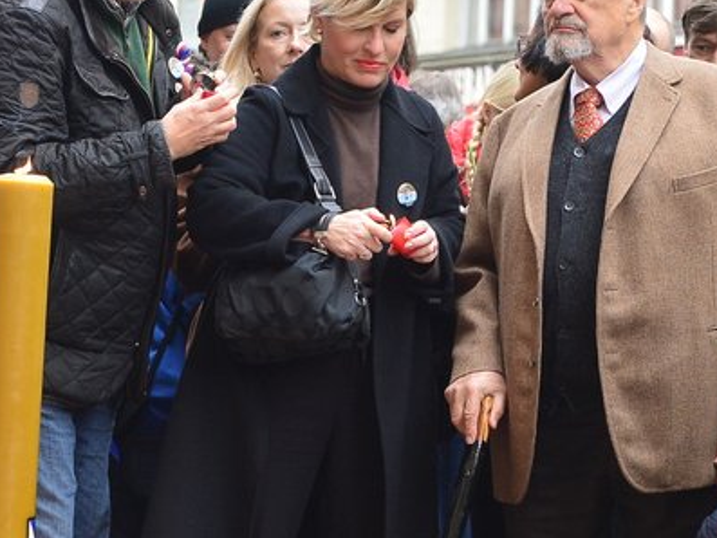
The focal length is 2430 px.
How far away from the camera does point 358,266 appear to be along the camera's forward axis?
5868mm

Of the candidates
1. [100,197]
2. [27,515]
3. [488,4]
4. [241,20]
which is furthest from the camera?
[488,4]

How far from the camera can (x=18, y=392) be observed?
392 cm

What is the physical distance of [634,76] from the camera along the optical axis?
5.89 metres

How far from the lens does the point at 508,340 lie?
5.80 meters

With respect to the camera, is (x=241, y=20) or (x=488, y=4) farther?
(x=488, y=4)

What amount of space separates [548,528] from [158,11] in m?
1.58

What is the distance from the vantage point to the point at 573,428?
5774 millimetres

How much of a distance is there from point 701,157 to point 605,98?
0.97 feet

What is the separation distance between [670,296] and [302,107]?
1.03 meters

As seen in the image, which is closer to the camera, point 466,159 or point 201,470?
point 201,470

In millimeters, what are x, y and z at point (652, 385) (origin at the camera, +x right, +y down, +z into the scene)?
(679, 269, 5629)

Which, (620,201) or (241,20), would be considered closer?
(620,201)

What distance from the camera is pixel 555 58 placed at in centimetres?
599

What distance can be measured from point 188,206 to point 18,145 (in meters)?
0.67

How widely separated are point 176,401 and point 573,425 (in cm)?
97

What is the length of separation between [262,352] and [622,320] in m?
0.84

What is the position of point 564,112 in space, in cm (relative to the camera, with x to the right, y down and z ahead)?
(50, -38, 595)

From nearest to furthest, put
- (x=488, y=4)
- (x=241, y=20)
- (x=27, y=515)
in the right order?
(x=27, y=515)
(x=241, y=20)
(x=488, y=4)

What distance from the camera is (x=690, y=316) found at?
5665 mm

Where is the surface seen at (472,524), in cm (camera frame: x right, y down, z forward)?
(33, 74, 704)

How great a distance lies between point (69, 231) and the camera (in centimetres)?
546

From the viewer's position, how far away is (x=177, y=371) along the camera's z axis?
268 inches
